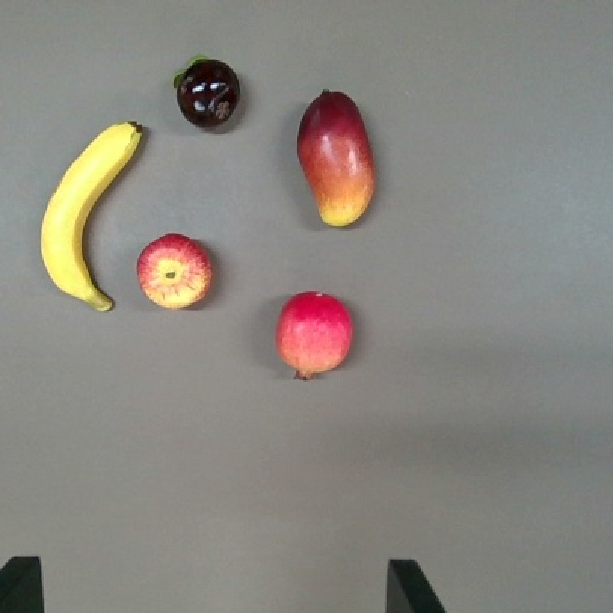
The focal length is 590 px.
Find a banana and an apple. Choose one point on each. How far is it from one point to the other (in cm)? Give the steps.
Banana: at (85, 212), depth ≈ 59.0 cm
Apple: at (174, 272), depth ≈ 55.9 cm
Gap across the image ≈ 11.6 cm
Depth gap = 59.0 − 55.9 = 3.1 cm
Straight-line distance = √(gap across the image² + depth gap²) = √(11.6² + 3.1²) = 12.0 cm
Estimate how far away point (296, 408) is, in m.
0.63
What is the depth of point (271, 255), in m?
0.61
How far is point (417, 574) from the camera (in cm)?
14.0
